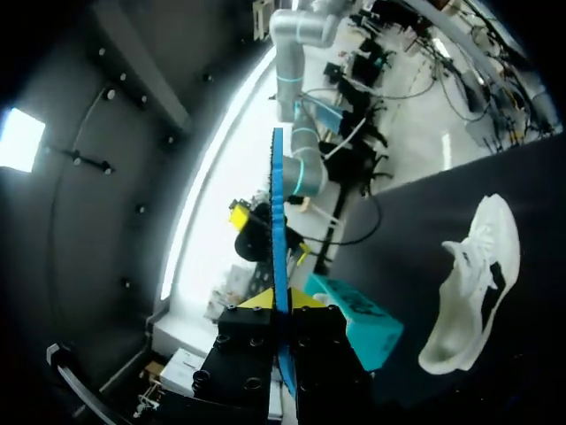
| point (164, 88) depth value (m) | 1.53 |
| point (177, 183) range from camera (m) | 2.79 |
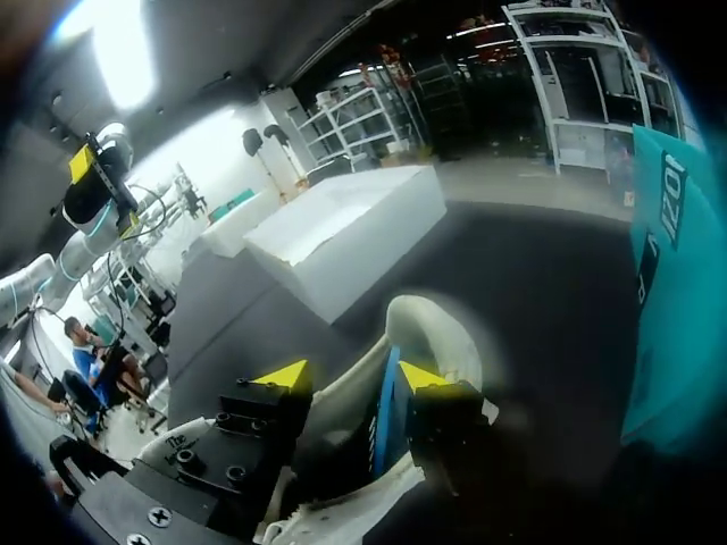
| point (281, 318) depth value (m) | 0.38 |
| point (194, 110) range from camera (m) | 2.89 |
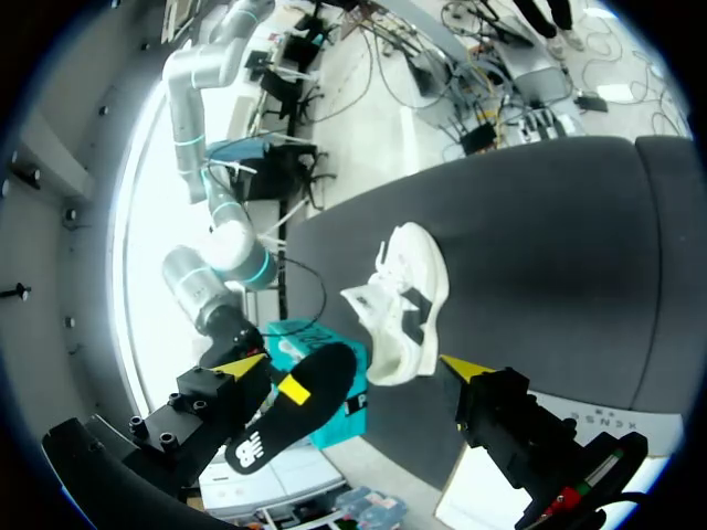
| point (347, 380) depth value (m) | 0.31 |
| point (330, 297) range from camera (m) | 0.71 |
